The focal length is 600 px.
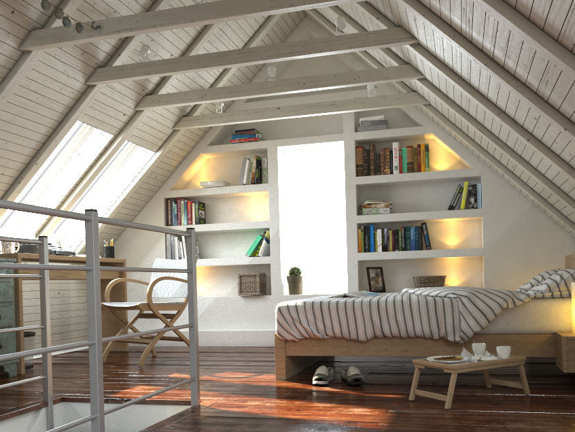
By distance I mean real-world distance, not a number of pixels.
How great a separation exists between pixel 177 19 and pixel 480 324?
7.13 feet

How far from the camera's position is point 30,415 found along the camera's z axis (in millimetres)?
2853

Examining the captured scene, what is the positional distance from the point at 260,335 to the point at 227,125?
1.95 meters

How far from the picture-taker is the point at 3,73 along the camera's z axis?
3.48m

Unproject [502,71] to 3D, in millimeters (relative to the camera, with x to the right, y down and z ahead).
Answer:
(960, -637, 2741)

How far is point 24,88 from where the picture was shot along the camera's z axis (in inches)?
144

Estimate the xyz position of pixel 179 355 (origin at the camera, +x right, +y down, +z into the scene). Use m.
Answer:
(-0.87, 1.12, 4.72)

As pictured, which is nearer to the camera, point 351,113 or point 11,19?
point 11,19

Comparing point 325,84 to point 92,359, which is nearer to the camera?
point 92,359

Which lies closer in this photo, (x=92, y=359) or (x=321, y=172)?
(x=92, y=359)

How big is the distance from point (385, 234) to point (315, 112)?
1.18m

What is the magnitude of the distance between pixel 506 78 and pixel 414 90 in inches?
76.7

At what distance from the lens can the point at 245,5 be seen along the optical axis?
3.07 metres

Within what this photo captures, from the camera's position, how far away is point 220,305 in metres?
5.45

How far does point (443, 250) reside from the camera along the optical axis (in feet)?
16.2

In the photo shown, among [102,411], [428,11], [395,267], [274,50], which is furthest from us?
[395,267]

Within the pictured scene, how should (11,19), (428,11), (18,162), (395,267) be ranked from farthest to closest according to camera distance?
(395,267)
(18,162)
(11,19)
(428,11)

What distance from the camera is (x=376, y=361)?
4.02 meters

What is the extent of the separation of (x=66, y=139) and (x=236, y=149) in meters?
1.50

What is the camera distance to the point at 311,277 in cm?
561

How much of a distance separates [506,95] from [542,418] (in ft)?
5.20

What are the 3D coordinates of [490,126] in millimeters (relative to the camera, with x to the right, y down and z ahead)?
(1260, -552, 3777)

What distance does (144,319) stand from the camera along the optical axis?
5653mm
